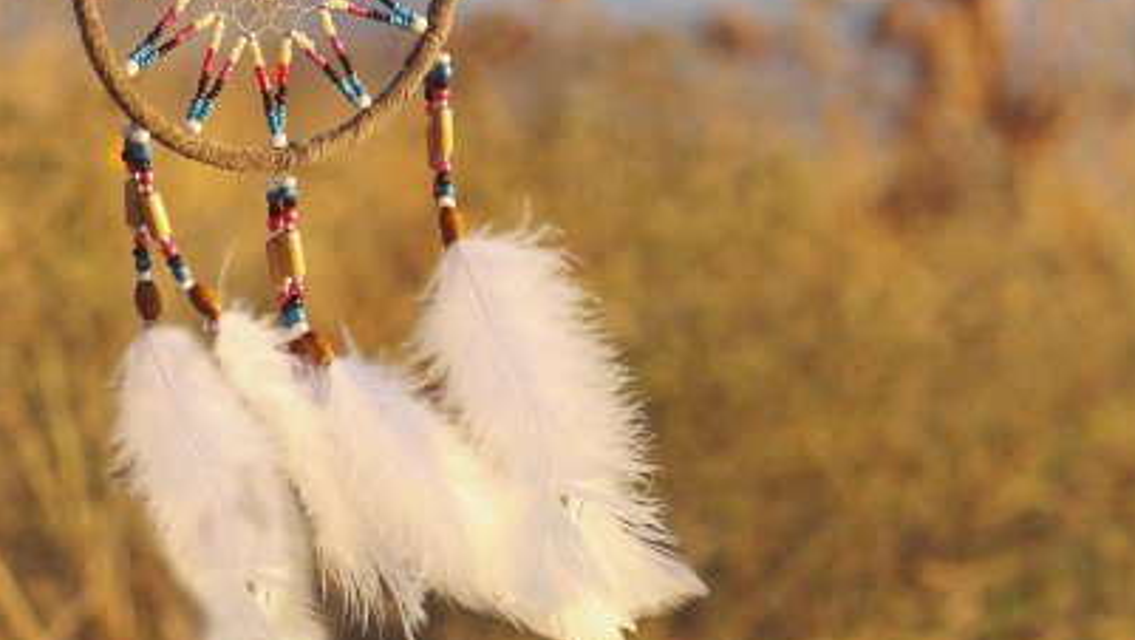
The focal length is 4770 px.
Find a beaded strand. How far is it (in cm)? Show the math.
Pixel: (442, 148)
Endpoints: (437, 55), (448, 244)
Span in pixels = sqrt((448 - 437)^2 + (244 - 55)^2) = 189 px
Actual span: about 5.2 cm
Distance from the camera = focal length * actual span / span in pixels = 4770 * 5.2 / 189 = 131.2 cm
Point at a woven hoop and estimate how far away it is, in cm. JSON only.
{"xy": [434, 4], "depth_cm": 128.4}
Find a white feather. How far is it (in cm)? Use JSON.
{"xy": [556, 443], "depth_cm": 131.7}
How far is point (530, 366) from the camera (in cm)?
132.6
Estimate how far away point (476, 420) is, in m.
1.328
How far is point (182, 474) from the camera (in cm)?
130.8
